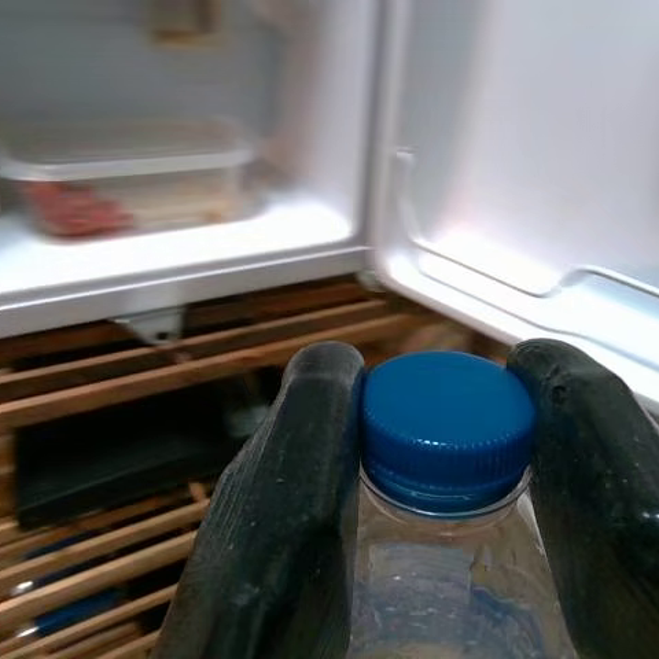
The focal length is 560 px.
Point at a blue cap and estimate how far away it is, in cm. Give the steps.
Location: (448, 430)
Endpoints: (363, 433), (533, 433)
Span in pixels = 533 - 363 = 170 px
Physical span ≈ 2.5 cm
Depth = focal length * physical span / span in pixels = 560 * 2.5 / 170 = 8.2 cm
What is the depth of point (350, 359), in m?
0.09
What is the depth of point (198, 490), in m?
0.51
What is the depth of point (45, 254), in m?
0.40
